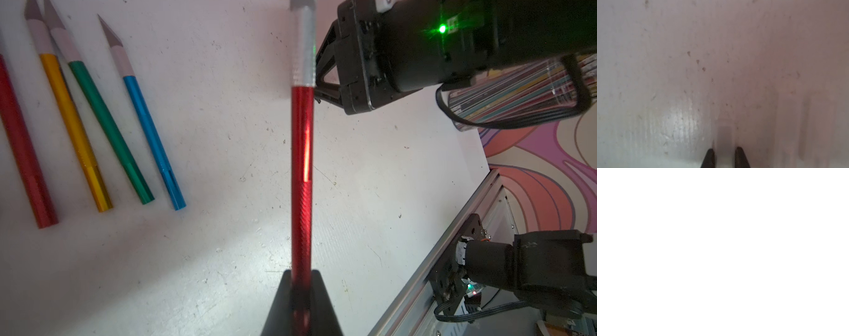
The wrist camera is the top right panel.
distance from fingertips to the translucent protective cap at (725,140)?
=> 10 millimetres
